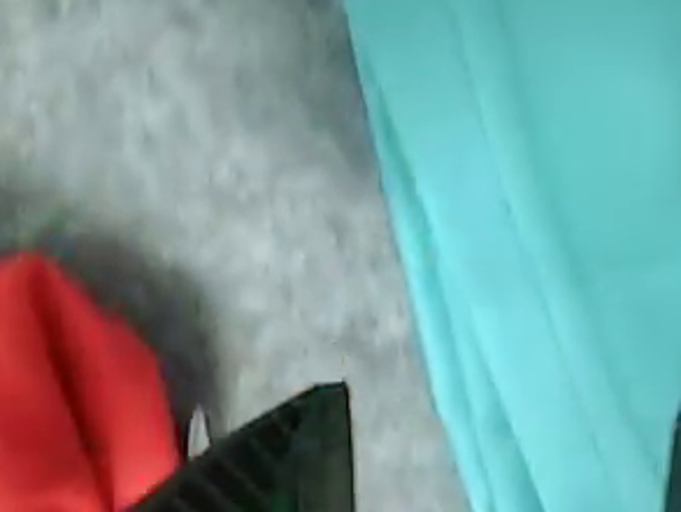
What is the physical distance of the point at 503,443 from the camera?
0.165m

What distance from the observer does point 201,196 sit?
146mm

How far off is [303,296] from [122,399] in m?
0.031

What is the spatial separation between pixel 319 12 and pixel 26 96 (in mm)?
40

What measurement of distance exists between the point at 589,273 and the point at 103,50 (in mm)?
74

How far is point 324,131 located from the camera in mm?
142

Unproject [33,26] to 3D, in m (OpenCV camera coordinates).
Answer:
(-0.039, -0.029, 0.135)

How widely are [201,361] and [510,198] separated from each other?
52mm

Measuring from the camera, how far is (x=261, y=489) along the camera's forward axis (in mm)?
111

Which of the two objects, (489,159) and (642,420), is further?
(642,420)

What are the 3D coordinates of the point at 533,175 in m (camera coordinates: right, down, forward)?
(0.027, -0.011, 0.143)

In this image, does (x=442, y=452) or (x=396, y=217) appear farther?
(x=442, y=452)

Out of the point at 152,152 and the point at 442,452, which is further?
the point at 442,452

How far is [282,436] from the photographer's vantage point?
0.121m

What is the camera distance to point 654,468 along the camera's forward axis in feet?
0.544

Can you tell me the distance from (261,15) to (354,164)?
2.4cm

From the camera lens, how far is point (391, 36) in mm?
134

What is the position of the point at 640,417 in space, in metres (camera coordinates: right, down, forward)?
(0.047, 0.025, 0.162)

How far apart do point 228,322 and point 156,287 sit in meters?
0.012

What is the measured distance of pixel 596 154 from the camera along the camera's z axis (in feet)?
0.464

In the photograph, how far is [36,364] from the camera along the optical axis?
0.131 m
